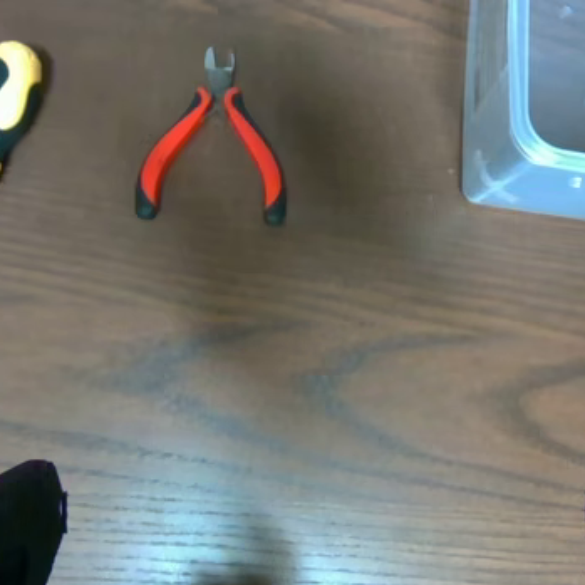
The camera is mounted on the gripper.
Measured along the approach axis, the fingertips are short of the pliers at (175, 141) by 0.240 m.
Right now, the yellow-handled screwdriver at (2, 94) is 0.279 m from the gripper tips.
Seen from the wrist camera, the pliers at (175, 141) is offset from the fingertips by 0.086 m left.
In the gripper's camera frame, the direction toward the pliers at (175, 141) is up.
